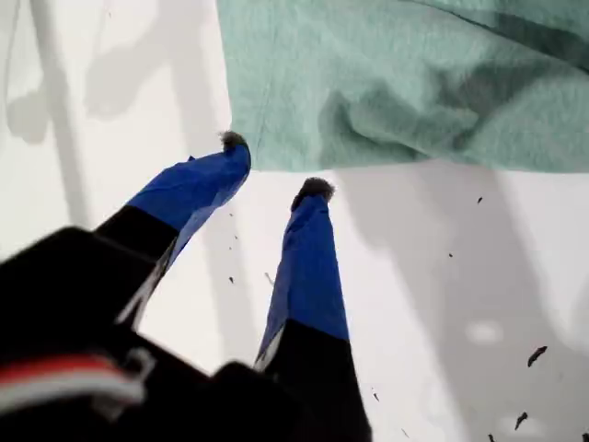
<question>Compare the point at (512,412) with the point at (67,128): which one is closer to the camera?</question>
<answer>It's the point at (512,412).</answer>
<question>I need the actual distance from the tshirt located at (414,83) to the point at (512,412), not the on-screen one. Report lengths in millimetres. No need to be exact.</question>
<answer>About 149 millimeters, straight-line.</answer>
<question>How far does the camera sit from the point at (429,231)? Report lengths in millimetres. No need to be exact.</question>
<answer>About 203 millimeters.</answer>
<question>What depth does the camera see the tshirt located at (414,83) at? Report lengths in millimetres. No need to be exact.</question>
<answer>It's 189 millimeters away.</answer>
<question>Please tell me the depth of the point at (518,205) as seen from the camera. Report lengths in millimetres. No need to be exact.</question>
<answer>179 millimeters or so.</answer>
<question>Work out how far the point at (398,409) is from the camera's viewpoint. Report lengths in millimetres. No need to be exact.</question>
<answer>It's 235 millimeters away.</answer>
